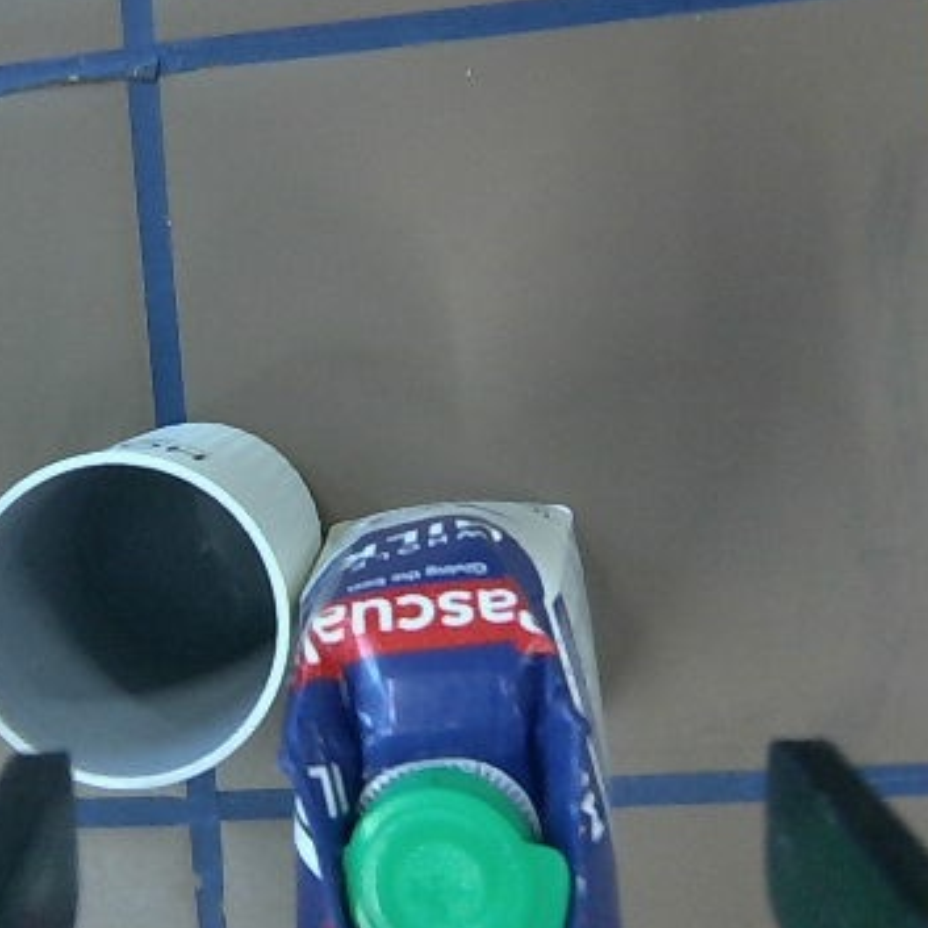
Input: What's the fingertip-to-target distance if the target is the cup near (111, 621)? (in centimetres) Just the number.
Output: 23.7
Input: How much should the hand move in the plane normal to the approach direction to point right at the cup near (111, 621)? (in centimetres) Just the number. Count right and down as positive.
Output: -7.9, 5.0
